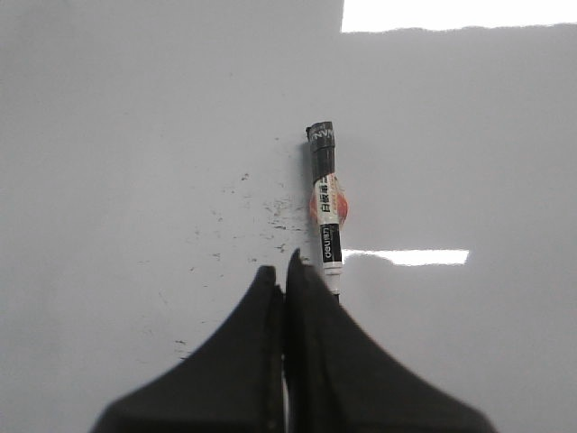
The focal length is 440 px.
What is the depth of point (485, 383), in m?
0.327
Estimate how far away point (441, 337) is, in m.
0.333
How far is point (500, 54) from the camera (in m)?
0.372
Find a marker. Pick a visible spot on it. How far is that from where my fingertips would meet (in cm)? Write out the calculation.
Where the fingertips would meet: at (287, 324), depth: about 11.6 cm
Marker: at (327, 198), depth: about 32.9 cm
Ahead = object depth - fingertip depth = 32.9 - 11.6 = 21.3 cm
Right of the fingertips: about 2.9 cm
Down from the fingertips: about -3.2 cm
Total distance = sqrt(ahead^2 + right^2 + down^2) = sqrt(21.3^2 + 2.9^2 + (-3.2)^2) = 21.7 cm
